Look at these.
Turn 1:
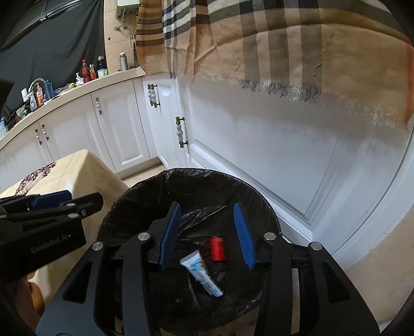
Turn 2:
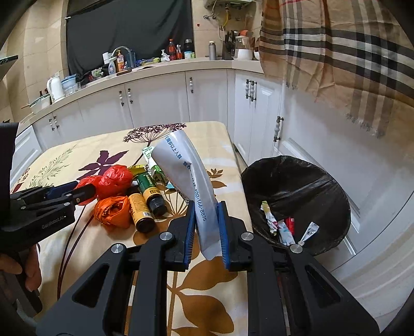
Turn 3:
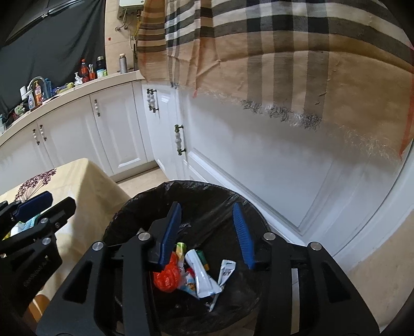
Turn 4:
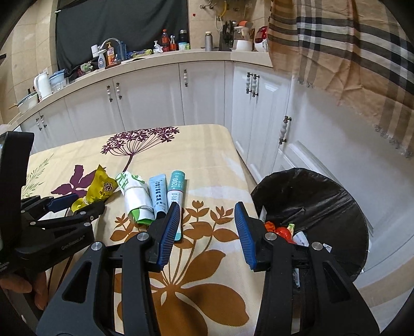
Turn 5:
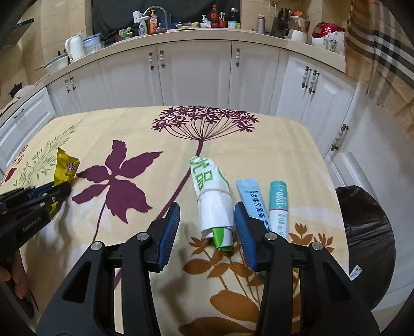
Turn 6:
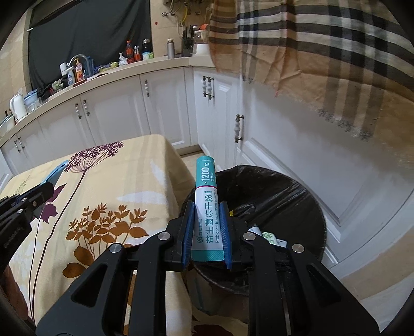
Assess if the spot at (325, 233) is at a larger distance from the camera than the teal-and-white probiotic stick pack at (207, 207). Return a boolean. True
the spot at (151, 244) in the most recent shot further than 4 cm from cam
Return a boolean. True
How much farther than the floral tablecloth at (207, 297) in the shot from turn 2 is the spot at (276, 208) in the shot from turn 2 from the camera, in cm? 28.5 cm
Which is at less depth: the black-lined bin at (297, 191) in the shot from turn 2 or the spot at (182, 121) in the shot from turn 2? The black-lined bin at (297, 191) in the shot from turn 2
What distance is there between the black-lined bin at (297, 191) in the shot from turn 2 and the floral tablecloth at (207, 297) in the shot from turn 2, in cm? 36.4 cm
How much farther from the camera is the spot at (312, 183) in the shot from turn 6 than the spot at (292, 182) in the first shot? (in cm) 8.5 cm
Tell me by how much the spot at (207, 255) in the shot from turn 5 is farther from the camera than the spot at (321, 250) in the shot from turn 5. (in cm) 5.6 cm
